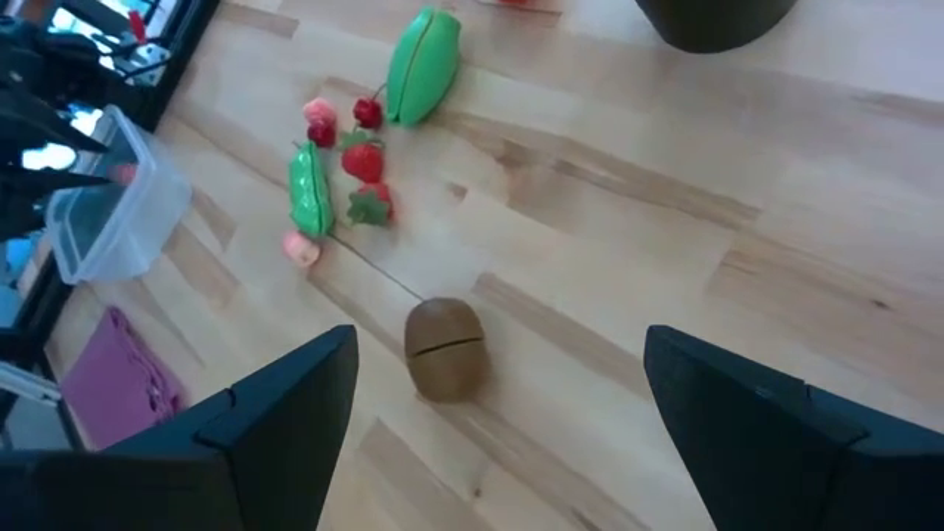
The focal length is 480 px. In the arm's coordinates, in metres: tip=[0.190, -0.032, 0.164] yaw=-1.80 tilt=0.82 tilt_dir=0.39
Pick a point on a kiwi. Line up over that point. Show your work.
Kiwi: pixel (444, 350)
Where the gripper would land: (664, 375)
Offset right in the image: about -0.112 m
Offset up in the image: about 0.016 m
Image right, in the arm's axes = (cos(yaw), sin(yaw)) = (cos(-1.80), sin(-1.80)) = (-0.227, -0.974)
Image up, in the arm's axes = (-sin(yaw), cos(yaw)) = (0.974, -0.227)
Move = offset right * image right + offset up * image up = -0.112 * (-0.227, -0.974) + 0.016 * (0.974, -0.227) = (0.041, 0.105) m
Goal = tip + move = (0.190, -0.032) + (0.041, 0.105) = (0.231, 0.073) m
Length of the move = sqrt(0.041^2 + 0.105^2) = 0.113 m
Lined up before the move (within 0.02 m)? 0.113 >= 0.02, so no
